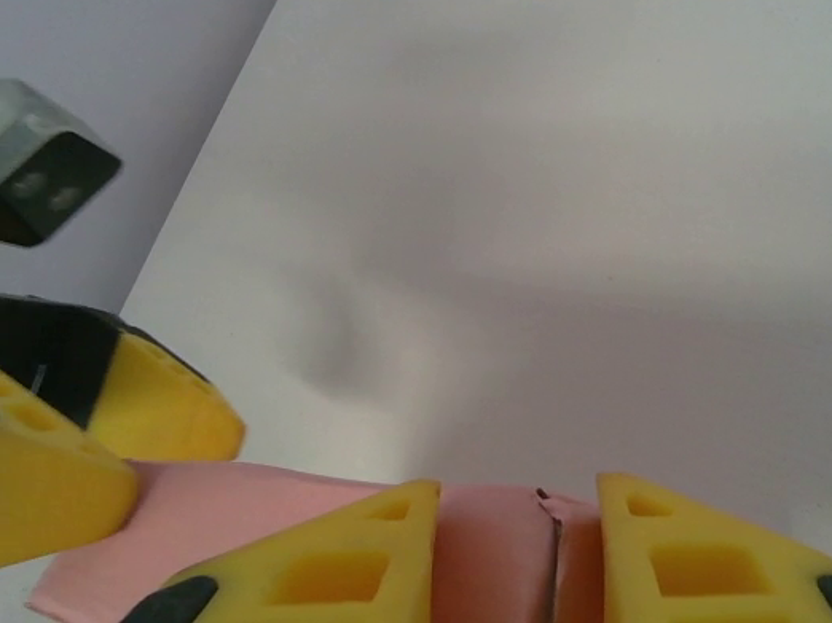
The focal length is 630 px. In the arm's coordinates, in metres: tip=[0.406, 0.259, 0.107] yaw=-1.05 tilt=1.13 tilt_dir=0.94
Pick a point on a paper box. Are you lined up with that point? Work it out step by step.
Paper box: at (491, 564)
Spot straight below the gripper: (516, 505)
Error right in the picture: about 0.008 m (measured parallel to the ground, though from here the point appears left of the landing spot)
Error up in the picture: about -0.009 m
Picture right, in the arm's axes = (cos(yaw), sin(yaw)) = (cos(-1.05), sin(-1.05)) = (0.498, -0.867)
Picture up, in the arm's axes = (-sin(yaw), cos(yaw)) = (0.867, 0.498)
Move = error right * picture right + error up * picture up = 0.008 * (0.498, -0.867) + (-0.009) * (0.867, 0.498) = (-0.004, -0.011) m
Target = tip + move = (0.406, 0.259) + (-0.004, -0.011) = (0.402, 0.248) m
Length of the move = sqrt((-0.004)^2 + (-0.011)^2) = 0.012 m
Lined up (within 0.02 m)? 0.012 < 0.02, so yes
